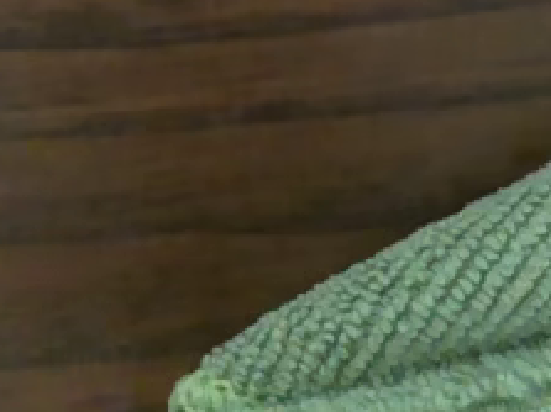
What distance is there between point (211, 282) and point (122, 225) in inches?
0.41

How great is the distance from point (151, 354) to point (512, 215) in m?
0.04

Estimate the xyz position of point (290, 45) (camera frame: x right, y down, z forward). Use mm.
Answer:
(2, -15, 77)

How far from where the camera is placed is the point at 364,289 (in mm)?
80

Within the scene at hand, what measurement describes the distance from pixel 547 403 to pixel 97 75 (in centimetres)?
5.4

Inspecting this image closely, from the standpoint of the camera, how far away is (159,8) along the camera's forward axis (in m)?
0.08

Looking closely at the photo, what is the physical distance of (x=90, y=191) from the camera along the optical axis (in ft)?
0.26

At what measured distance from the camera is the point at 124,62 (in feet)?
0.25

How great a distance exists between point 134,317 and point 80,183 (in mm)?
14

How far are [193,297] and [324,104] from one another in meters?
0.02

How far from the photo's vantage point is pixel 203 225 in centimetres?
8.1

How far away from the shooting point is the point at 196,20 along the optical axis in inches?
3.01

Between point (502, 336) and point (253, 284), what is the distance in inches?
1.03

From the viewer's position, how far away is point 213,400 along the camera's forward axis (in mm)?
82

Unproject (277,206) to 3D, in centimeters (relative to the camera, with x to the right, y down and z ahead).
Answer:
(0.0, 0.0, 8.1)

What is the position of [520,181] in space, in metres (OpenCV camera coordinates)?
(0.025, -0.002, 0.081)

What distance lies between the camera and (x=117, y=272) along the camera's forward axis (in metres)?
0.08

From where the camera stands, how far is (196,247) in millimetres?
81
